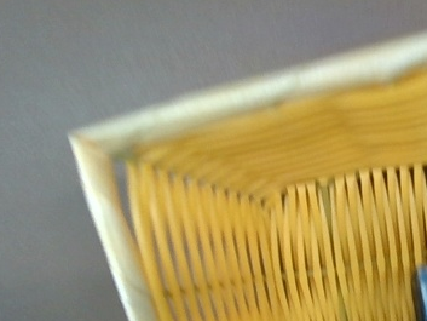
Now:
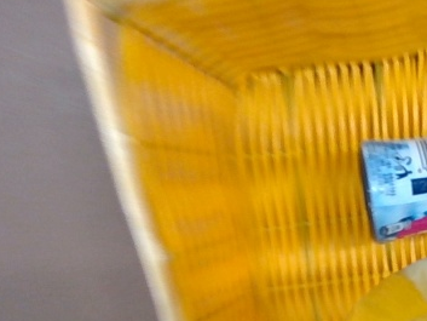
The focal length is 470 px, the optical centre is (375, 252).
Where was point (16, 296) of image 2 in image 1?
out of view
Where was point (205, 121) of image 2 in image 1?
[234, 247]
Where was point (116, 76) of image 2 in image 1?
[130, 227]
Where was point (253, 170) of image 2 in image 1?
[290, 289]
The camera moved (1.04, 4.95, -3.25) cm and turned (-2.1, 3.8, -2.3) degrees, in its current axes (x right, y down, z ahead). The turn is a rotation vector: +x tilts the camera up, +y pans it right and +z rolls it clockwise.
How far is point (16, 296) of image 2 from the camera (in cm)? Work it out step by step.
Match in image 1: out of view, so can't triangulate
Estimated depth: about 25.9 cm
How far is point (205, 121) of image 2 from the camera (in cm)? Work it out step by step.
Match in image 1: (234, 247)
Lens distortion: small
Without the rotation = (234, 247) rotated by (2.1, -3.8, 2.3) degrees = (200, 223)
Shift in y = 223 - 121 = 102 px
Pixels from centre = 223 - 252 = -29 px
Depth = (focal length * move down - pixels from centre * move ahead) / shift = (470 * 4.95 - (-29) * (-3.25)) / 102 = (2326.5 - 94.25) / 102 = 2232.25 / 102 = 21.9 cm
